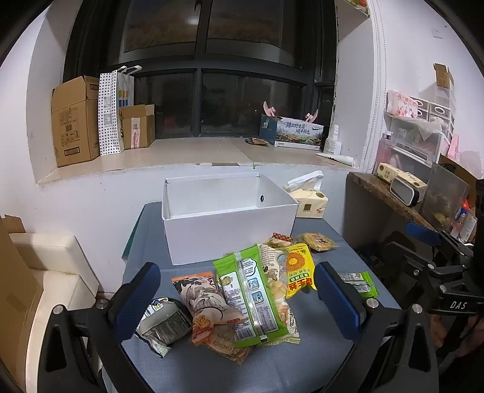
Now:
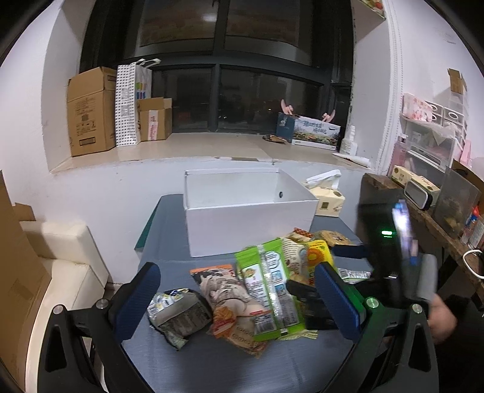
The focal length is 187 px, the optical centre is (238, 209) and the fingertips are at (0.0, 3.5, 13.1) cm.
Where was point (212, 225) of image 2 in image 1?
[190, 234]
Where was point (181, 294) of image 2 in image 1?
[162, 304]
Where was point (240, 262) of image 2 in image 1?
[218, 270]
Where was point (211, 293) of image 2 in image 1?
[190, 301]
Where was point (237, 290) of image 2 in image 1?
[214, 299]
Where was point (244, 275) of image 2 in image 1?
[222, 283]
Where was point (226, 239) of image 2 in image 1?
[205, 247]
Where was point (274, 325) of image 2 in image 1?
[253, 332]
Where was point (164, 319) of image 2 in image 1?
[147, 327]
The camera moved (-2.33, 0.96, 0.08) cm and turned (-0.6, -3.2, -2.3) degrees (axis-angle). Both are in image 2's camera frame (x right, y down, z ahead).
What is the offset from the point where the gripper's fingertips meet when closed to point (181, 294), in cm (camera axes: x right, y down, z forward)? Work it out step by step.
Match in image 1: (162, 304)
Lens distortion: too large to triangulate
Depth by eye ≈ 24.0 cm
Right of the camera ≈ -8.2 cm
Down from the camera ≈ 12.3 cm
From the fingertips = (right, down, depth) - fingertips = (-8.2, 12.3, 24.0) - (0.0, 3.5, 13.1) = (-8.2, 8.8, 10.9) cm
Between the fingers? no
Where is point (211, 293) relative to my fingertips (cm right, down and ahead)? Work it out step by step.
Match in image 1: (190, 301)
Lens distortion: too large to triangulate
Depth by eye ≈ 26.9 cm
Right of the camera ≈ -4.3 cm
Down from the camera ≈ 13.1 cm
From the fingertips = (right, down, depth) - fingertips = (-4.3, 13.1, 26.9) - (0.0, 3.5, 13.1) = (-4.3, 9.6, 13.8) cm
Between the fingers? no
